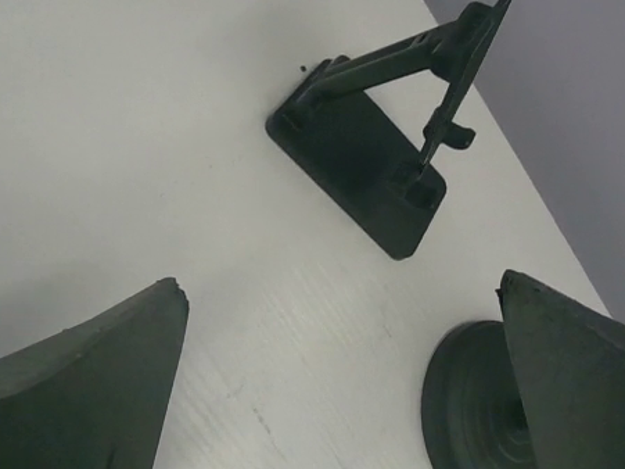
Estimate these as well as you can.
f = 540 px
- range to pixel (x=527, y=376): 12.5 cm
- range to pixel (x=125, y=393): 11.3 cm
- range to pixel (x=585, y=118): 40.7 cm
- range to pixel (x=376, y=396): 29.0 cm
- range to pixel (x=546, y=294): 11.6 cm
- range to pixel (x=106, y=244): 23.8 cm
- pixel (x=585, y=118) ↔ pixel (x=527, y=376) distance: 34.9 cm
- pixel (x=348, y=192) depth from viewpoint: 30.7 cm
